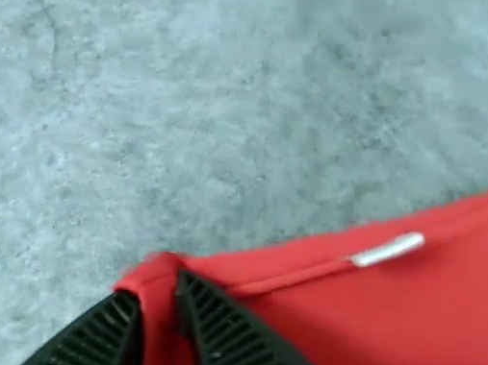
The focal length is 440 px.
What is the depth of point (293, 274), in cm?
10.6
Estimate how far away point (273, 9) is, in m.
0.118
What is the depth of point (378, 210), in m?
0.105
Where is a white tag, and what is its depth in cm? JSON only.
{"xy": [388, 249], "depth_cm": 10.0}
